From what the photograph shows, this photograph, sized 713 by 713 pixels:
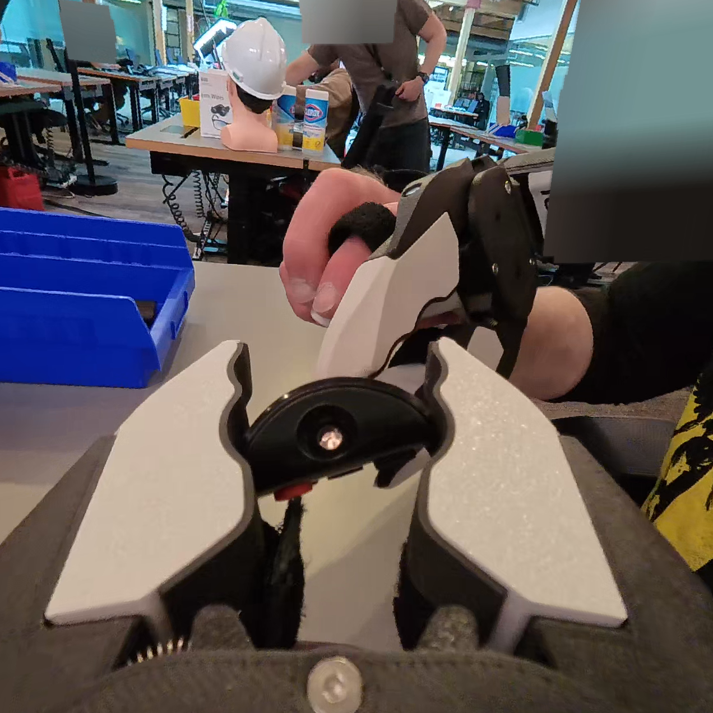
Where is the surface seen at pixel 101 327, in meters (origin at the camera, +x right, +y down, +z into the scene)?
(-0.220, -0.024, 0.379)

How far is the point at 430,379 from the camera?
123 millimetres

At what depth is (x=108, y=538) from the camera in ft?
0.218

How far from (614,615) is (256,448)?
2.57 inches

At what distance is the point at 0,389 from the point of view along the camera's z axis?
1.306 feet

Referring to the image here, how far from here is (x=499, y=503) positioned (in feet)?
0.247

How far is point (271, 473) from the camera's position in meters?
0.092

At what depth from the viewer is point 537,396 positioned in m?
0.414

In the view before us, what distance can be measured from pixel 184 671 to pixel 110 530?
1.14 inches

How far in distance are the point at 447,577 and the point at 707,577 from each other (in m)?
0.316

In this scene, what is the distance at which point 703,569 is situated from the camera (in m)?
0.289

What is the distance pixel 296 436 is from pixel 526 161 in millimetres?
193

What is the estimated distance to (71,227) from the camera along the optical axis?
0.528 m

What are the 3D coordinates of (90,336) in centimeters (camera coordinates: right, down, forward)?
(-23.4, -1.6, 38.4)

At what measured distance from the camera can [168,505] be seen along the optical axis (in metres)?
0.072

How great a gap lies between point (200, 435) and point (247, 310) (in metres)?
0.536

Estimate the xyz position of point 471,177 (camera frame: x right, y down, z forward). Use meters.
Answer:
(0.048, -0.076, 0.201)
